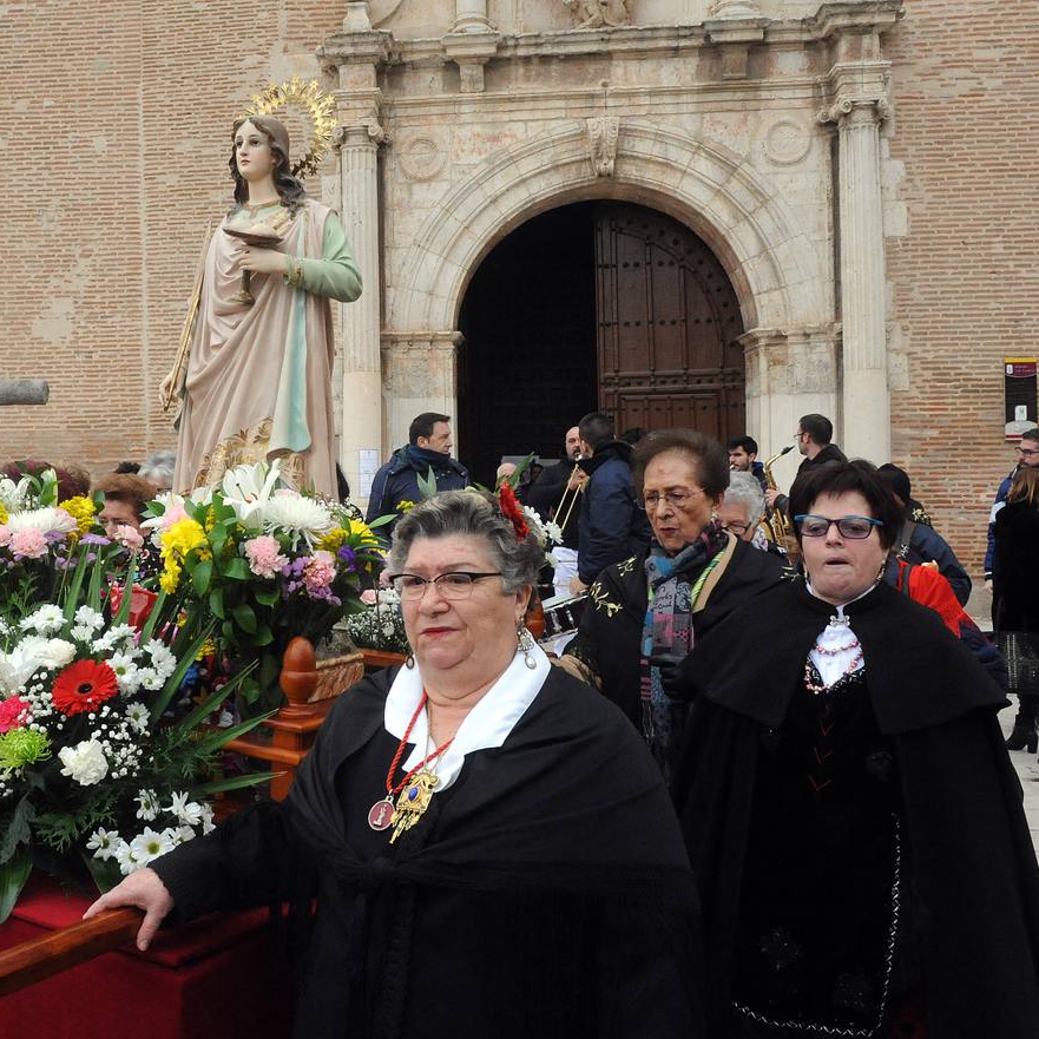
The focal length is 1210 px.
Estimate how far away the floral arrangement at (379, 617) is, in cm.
383.4
